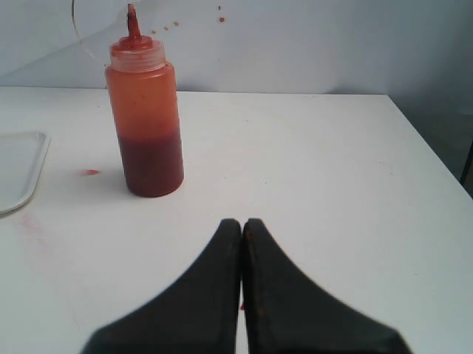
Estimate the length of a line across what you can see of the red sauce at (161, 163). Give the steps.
Actual span ≈ 6.9 cm
Endpoints: (124, 167), (182, 161)
Apparent span = √((182 - 124)² + (167 - 161)²) = 58 px
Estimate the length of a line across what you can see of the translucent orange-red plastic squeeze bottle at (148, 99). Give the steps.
Actual span ≈ 6.8 cm
Endpoints: (111, 105), (175, 95)
Apparent span = √((175 - 111)² + (105 - 95)²) = 65 px
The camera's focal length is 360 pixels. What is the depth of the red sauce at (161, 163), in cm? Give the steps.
Depth = focal length · actual span / apparent span = 360 · 6.9 / 58 = 42.8 cm
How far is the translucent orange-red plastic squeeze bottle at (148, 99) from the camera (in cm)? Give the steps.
Depth = focal length · actual span / apparent span = 360 · 6.8 / 65 = 37.7 cm
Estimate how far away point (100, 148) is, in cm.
53.7
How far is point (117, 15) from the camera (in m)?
0.64
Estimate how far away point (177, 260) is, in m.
0.36
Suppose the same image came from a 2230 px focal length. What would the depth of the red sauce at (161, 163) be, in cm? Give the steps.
Depth = focal length · actual span / apparent span = 2230 · 6.9 / 58 = 265.3 cm
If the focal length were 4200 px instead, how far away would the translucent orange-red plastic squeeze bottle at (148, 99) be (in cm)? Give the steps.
Depth = focal length · actual span / apparent span = 4200 · 6.8 / 65 = 439.4 cm
